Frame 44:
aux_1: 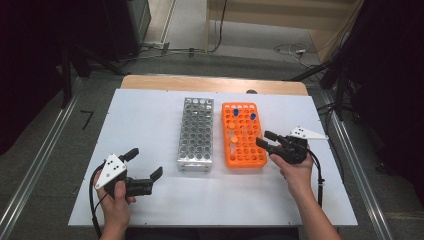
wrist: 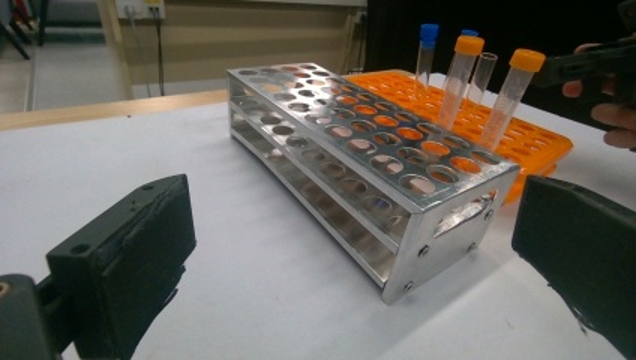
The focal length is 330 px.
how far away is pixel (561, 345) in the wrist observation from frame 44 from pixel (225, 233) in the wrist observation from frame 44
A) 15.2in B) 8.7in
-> B
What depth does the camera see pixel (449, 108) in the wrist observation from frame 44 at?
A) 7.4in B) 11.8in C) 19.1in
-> B
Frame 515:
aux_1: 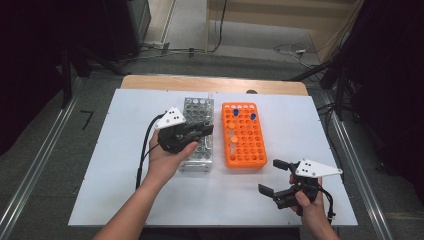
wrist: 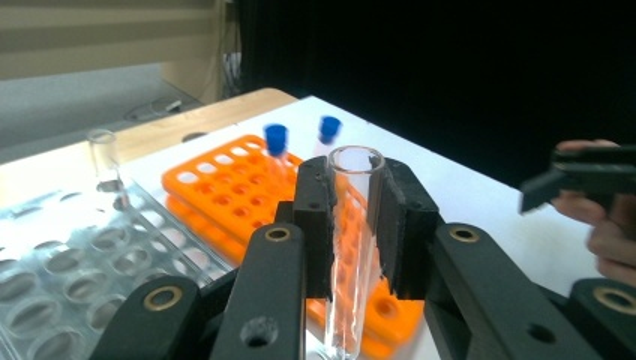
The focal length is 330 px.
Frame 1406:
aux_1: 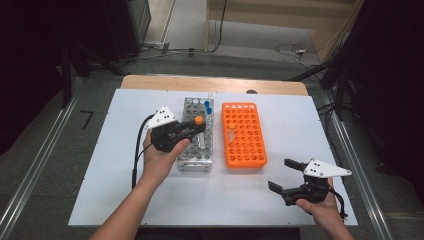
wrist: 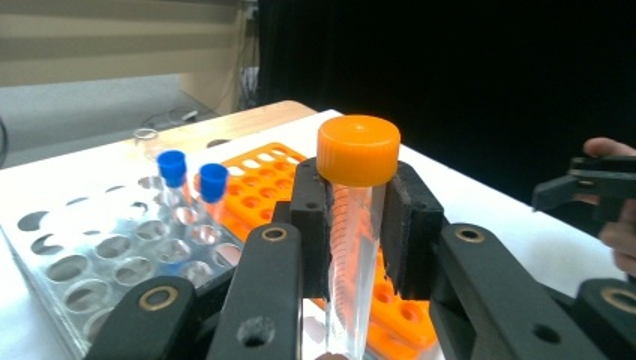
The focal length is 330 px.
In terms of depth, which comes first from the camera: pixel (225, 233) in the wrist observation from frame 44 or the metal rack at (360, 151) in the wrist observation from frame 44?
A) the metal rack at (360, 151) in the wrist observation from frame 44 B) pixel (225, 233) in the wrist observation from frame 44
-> A
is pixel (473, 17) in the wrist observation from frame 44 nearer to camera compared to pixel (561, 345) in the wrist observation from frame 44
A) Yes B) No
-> B
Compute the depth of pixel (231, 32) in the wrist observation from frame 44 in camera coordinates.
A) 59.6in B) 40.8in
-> A
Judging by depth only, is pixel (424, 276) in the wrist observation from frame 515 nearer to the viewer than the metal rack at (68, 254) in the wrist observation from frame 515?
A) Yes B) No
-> A
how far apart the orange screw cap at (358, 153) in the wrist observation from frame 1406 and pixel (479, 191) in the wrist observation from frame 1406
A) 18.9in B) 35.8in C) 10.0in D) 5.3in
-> A
